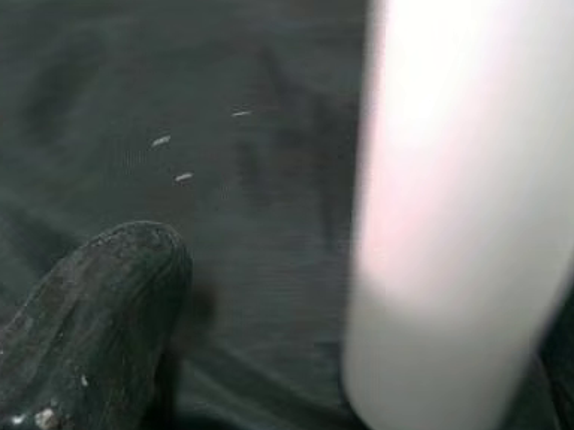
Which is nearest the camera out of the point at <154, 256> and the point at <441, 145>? The point at <441, 145>.
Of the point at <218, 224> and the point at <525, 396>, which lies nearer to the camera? The point at <525, 396>.
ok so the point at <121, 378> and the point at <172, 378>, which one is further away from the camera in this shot The point at <172, 378>.
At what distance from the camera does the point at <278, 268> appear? 122 mm.
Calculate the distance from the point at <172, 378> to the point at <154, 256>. 27 mm.
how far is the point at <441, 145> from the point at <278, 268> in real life 65 mm.
